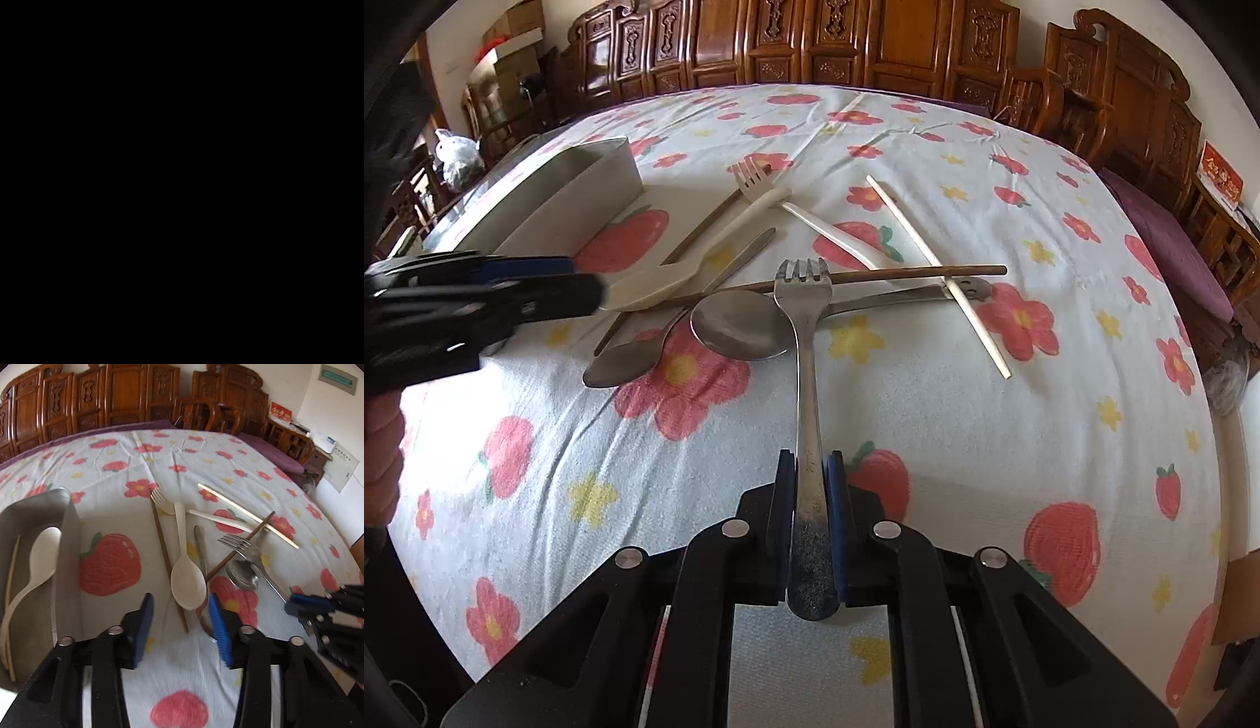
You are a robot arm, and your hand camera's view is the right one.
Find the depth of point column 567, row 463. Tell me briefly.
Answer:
About 128mm from the camera.
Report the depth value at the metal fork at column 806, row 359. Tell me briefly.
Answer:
Maybe 144mm.
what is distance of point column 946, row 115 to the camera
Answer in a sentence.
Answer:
It's about 369mm away.
